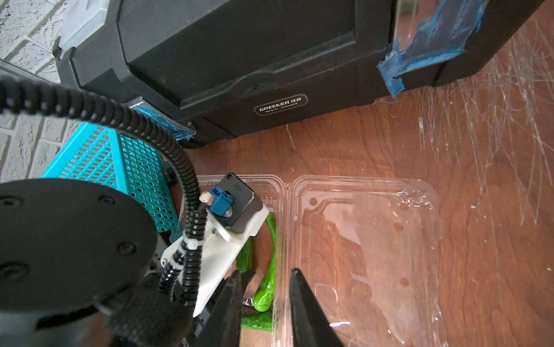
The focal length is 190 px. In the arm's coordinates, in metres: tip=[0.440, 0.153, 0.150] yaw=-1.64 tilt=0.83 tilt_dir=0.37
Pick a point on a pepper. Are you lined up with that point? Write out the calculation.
Pepper: pixel (265, 293)
Spot straight below the gripper: (324, 254)
Offset right in the picture ≈ -0.064 m
Offset up in the picture ≈ -0.041 m
Picture right, in the arm's axes = (cos(yaw), sin(yaw)) = (cos(-1.64), sin(-1.64)) = (-0.069, -0.998)
Picture up, in the arm's axes = (-sin(yaw), cos(yaw)) = (0.998, -0.069)
Move = offset right · picture right + offset up · picture up = -0.064 · (-0.069, -0.998) + (-0.041) · (0.998, -0.069) = (-0.037, 0.067) m
New position = tip + move = (0.440, 0.153) + (-0.037, 0.067) = (0.403, 0.220) m
Length of the move = √((-0.037)² + 0.067²) = 0.077 m
Lined up (within 0.02 m)? 0.077 ≥ 0.02, so no
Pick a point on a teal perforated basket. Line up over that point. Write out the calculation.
Teal perforated basket: pixel (99, 156)
Spot straight below the gripper: (324, 254)
Offset right in the picture ≈ -0.359 m
Offset up in the picture ≈ 0.133 m
Picture right, in the arm's axes = (cos(yaw), sin(yaw)) = (cos(-1.64), sin(-1.64)) = (-0.069, -0.998)
Picture up, in the arm's axes = (-sin(yaw), cos(yaw)) = (0.998, -0.069)
Move = offset right · picture right + offset up · picture up = -0.359 · (-0.069, -0.998) + 0.133 · (0.998, -0.069) = (0.158, 0.349) m
New position = tip + move = (0.440, 0.153) + (0.158, 0.349) = (0.598, 0.502) m
Length of the move = √(0.158² + 0.349²) = 0.383 m
Lined up to begin with (within 0.02 m)? 0.383 ≥ 0.02, so no
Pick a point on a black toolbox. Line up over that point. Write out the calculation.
Black toolbox: pixel (240, 59)
Spot straight below the gripper: (324, 254)
Offset right in the picture ≈ -0.033 m
Offset up in the picture ≈ 0.144 m
Picture right, in the arm's axes = (cos(yaw), sin(yaw)) = (cos(-1.64), sin(-1.64)) = (-0.069, -0.998)
Picture up, in the arm's axes = (-sin(yaw), cos(yaw)) = (0.998, -0.069)
Move = offset right · picture right + offset up · picture up = -0.033 · (-0.069, -0.998) + 0.144 · (0.998, -0.069) = (0.146, 0.023) m
New position = tip + move = (0.440, 0.153) + (0.146, 0.023) = (0.586, 0.176) m
Length of the move = √(0.146² + 0.023²) = 0.148 m
Lined up to begin with (within 0.02 m)? 0.148 ≥ 0.02, so no
